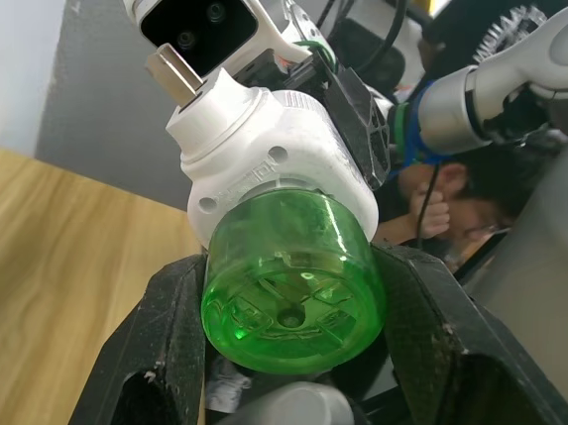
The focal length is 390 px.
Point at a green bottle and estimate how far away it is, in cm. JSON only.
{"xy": [288, 288], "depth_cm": 8.4}
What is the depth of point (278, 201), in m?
0.10
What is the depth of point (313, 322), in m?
0.09
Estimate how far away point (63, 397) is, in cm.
29.5
